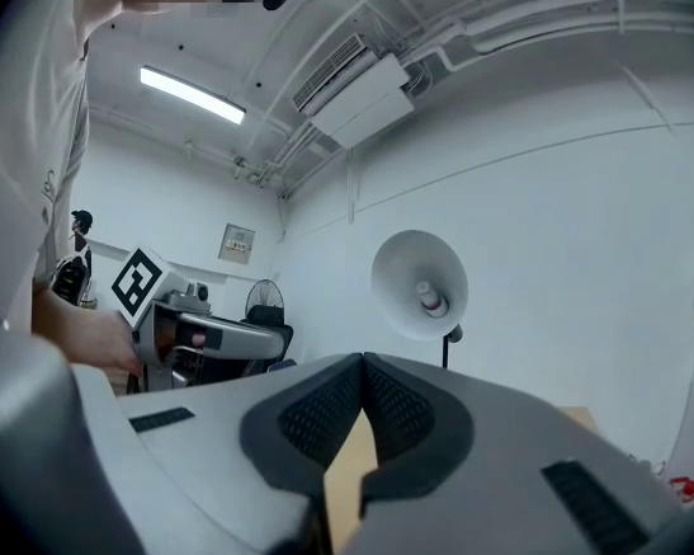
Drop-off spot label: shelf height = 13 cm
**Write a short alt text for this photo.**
A wide-angle view past dark gripper jaws in a white room, with a person holding a similar gripper device on the left.

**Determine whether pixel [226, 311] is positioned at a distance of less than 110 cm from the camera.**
No

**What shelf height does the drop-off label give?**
The label gives a shelf height of 13 cm.

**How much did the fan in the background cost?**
The photo doesn't show what the fan cost, so I can't tell.

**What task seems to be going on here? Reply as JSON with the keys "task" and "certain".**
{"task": "someone appears to be using hand-held grippers near a lamp, perhaps to record a demonstration", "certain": false}

